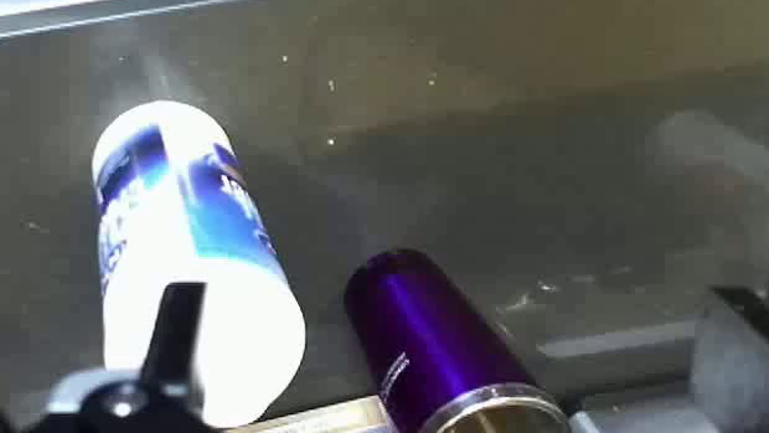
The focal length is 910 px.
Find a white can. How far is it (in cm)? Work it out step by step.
Position in the image: (180, 216)
Opposite edges: (100, 269), (277, 258)
Apparent size = sqrt((277 - 100)^2 + (269 - 258)^2) = 177 px
Real size ≈ 7.4 cm
Depth = focal length * real size / apparent size = 910 * 7.4 / 177 = 38.0 cm
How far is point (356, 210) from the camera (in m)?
0.549
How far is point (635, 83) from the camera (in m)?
0.548
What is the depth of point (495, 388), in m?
0.439
